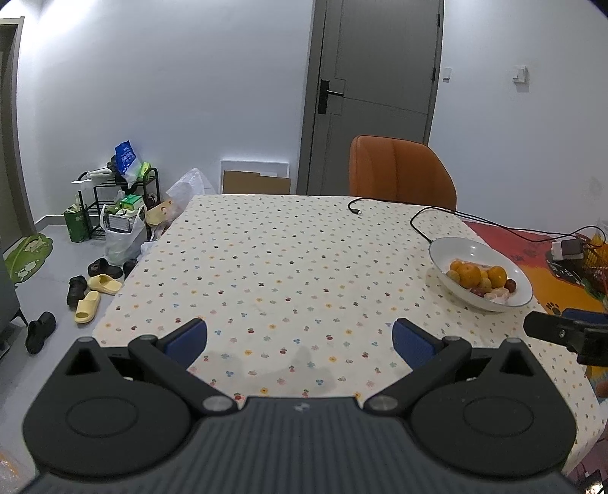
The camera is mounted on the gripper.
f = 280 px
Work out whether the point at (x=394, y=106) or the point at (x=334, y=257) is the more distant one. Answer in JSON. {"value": "point at (x=394, y=106)"}
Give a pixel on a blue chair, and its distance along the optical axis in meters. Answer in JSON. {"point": null, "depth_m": null}
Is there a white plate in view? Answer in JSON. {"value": true}
